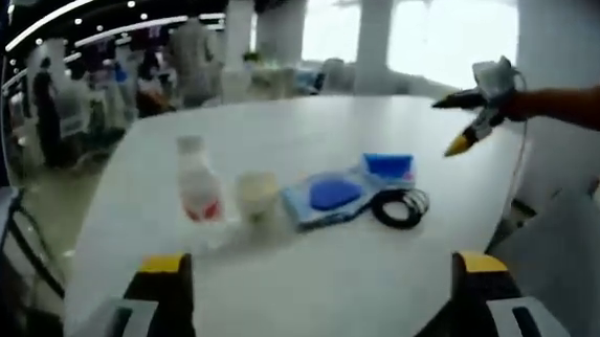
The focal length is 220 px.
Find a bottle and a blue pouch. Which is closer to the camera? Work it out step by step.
Bottle: pixel (197, 183), depth ≈ 24.2 cm
Blue pouch: pixel (333, 196), depth ≈ 42.5 cm
Compare the depths: 24.2 < 42.5
Closer: bottle
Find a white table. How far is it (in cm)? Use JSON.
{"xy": [320, 336], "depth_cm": 19.7}
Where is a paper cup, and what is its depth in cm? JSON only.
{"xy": [257, 198], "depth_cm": 29.8}
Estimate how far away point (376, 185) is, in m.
0.46
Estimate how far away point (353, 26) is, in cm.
315.4
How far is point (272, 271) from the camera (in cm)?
27.5
